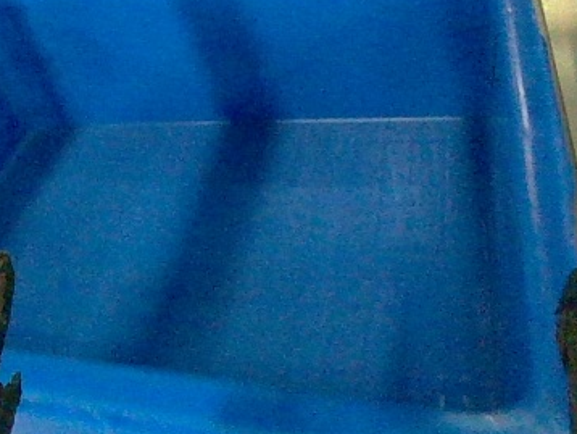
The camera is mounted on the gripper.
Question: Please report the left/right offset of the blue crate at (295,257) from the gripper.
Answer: Right by 4.1 cm

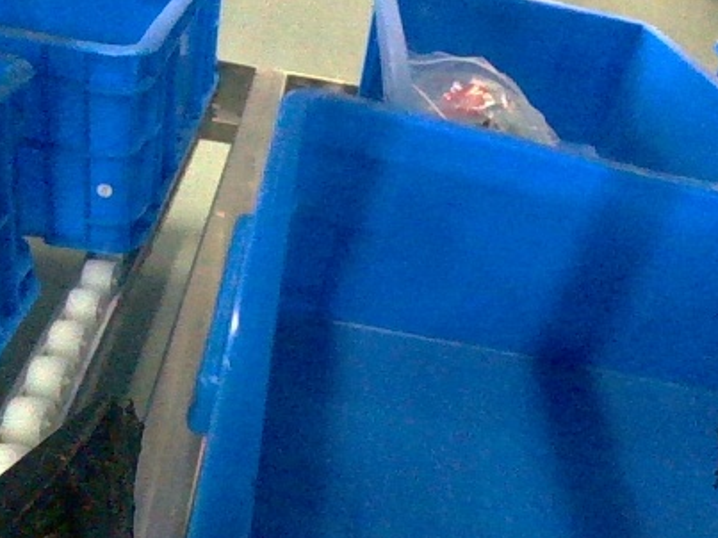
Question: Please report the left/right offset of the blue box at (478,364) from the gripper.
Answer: Right by 6.4 cm

